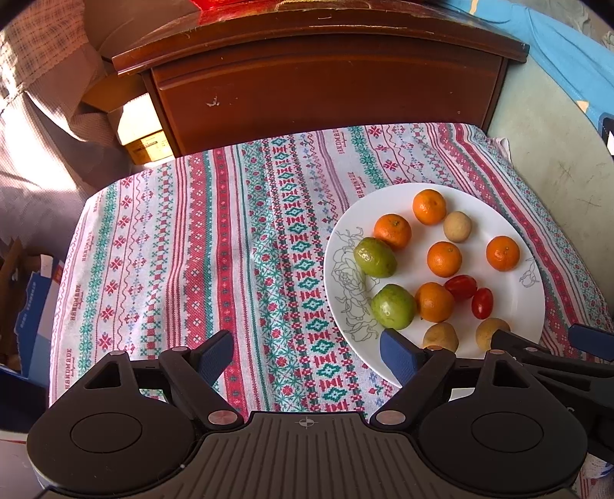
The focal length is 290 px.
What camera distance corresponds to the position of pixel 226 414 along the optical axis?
0.203ft

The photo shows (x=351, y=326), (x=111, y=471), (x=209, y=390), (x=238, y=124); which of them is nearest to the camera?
(x=111, y=471)

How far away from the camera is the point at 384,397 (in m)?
0.180

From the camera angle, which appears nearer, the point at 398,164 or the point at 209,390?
the point at 209,390

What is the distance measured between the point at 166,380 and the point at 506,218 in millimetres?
330

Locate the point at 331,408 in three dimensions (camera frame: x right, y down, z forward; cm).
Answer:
(1.6, 9.9, 18.1)

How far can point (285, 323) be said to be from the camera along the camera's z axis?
0.213 m

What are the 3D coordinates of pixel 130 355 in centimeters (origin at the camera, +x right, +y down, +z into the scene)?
(-15.0, 7.6, 19.9)

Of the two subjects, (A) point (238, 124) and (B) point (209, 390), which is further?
(A) point (238, 124)

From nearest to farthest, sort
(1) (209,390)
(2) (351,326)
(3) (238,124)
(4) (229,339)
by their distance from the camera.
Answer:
(1) (209,390) < (4) (229,339) < (2) (351,326) < (3) (238,124)

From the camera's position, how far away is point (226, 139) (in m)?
0.319

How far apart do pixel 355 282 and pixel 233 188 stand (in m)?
0.167

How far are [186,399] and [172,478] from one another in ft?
0.096

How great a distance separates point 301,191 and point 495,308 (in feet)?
0.694

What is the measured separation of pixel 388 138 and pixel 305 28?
169 mm

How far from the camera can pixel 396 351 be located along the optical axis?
11.5 centimetres

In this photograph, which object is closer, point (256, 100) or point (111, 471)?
point (111, 471)

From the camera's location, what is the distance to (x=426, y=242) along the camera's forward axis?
241 millimetres

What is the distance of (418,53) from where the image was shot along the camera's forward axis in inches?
9.54

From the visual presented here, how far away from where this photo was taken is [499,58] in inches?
9.23

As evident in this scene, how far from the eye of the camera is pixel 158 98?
260mm

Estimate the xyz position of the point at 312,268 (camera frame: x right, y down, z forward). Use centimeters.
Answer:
(0.4, 0.3, 23.8)

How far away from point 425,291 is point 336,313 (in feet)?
0.216
